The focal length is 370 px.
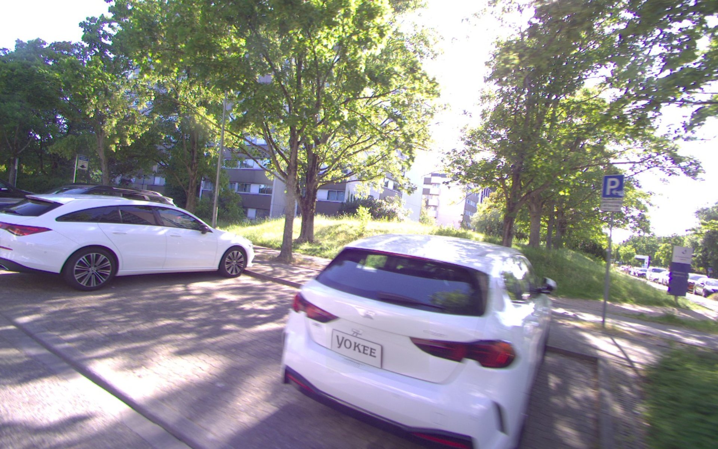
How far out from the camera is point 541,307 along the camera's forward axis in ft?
11.1

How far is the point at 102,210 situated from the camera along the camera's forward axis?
19.4 ft

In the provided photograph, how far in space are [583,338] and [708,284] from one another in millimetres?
31416

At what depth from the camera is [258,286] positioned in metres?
7.48

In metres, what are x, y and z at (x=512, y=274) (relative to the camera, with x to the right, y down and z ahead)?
(1.18, 0.30, 2.88)

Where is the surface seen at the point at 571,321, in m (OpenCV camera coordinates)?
(4.30, 1.71, 7.53)

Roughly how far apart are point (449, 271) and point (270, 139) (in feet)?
53.4

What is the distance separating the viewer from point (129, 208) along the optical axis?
20.4ft

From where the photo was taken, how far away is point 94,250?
5.64 m

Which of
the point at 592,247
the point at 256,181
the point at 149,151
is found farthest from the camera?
the point at 592,247

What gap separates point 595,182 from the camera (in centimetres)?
1801

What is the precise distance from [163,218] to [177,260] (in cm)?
170

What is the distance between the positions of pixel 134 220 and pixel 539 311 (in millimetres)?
6275

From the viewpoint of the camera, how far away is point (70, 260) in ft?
17.6

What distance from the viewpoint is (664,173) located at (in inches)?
601

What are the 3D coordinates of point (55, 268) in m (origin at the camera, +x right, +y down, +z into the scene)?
(-4.40, 0.47, 5.31)

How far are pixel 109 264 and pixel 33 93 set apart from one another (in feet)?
48.0

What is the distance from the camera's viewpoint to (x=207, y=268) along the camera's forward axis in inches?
295

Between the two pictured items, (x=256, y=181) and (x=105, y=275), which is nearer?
(x=105, y=275)

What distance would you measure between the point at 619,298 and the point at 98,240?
1514 cm

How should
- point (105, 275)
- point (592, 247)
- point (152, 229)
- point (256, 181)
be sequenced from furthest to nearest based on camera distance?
point (592, 247)
point (256, 181)
point (152, 229)
point (105, 275)

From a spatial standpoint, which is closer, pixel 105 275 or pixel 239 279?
pixel 105 275

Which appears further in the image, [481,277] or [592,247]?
[592,247]
